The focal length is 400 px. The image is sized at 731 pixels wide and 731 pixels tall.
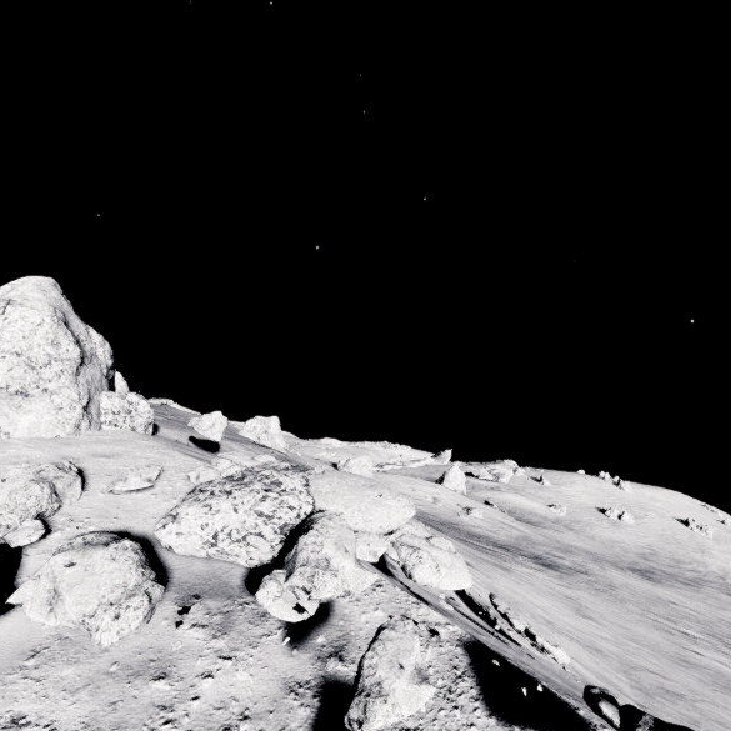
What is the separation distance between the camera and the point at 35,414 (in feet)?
19.5

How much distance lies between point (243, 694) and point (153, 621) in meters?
1.01

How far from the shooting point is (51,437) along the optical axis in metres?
5.99

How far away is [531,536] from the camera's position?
4000 cm

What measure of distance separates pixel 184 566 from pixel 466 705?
2.85 metres

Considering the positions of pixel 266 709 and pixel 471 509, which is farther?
pixel 471 509

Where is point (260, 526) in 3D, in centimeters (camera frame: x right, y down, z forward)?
(-113, 176, 430)

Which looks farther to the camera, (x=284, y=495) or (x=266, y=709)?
(x=284, y=495)

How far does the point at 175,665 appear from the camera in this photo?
9.90ft

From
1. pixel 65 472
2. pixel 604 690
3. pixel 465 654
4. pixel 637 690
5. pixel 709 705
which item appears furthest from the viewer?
pixel 709 705

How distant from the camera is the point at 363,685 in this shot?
2098mm

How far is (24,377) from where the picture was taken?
5.91 m

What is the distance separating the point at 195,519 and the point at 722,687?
777 inches

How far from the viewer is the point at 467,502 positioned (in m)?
42.1

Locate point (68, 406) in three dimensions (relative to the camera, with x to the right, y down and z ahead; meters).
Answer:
(-4.58, 0.67, 6.26)

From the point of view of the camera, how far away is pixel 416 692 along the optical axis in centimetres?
203

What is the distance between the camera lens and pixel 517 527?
137 ft

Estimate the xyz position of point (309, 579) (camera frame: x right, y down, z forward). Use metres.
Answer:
(-0.47, 1.81, 3.32)

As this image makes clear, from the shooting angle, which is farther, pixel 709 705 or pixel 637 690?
pixel 709 705

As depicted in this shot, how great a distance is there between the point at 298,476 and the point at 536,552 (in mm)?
33445

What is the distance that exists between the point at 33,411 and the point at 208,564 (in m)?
3.97

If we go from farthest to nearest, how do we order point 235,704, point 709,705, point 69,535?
point 709,705 > point 69,535 > point 235,704

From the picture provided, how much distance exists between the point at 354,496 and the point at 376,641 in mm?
2786
